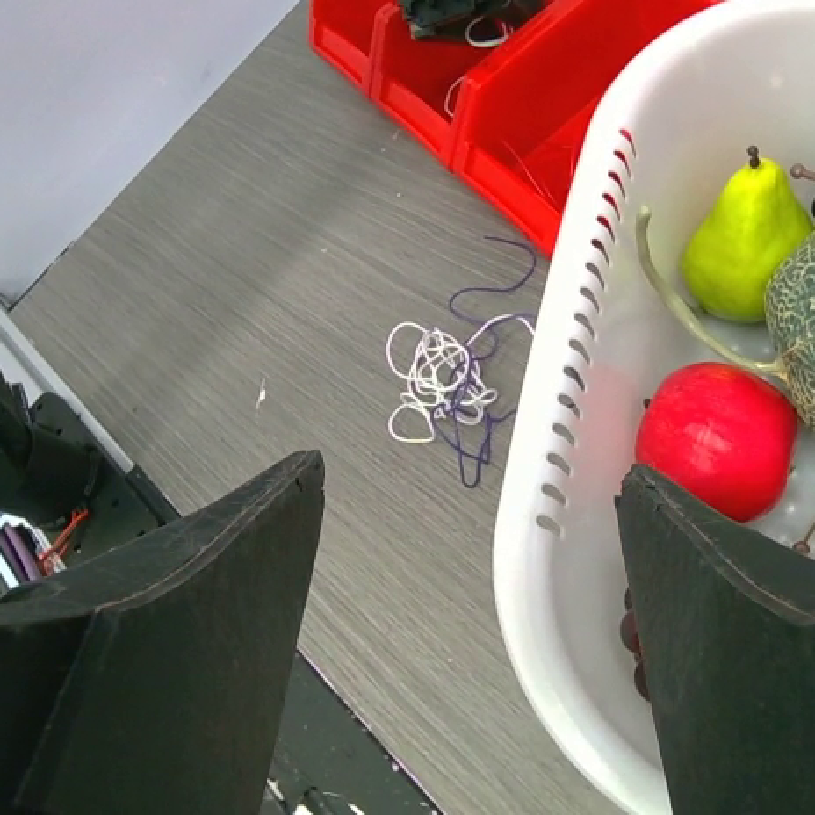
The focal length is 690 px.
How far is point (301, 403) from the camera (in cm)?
48.3
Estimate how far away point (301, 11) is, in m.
0.690
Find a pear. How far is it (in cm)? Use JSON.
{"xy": [742, 236], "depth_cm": 34.3}
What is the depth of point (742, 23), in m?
0.309
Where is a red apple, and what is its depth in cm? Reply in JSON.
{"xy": [717, 438], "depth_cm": 30.3}
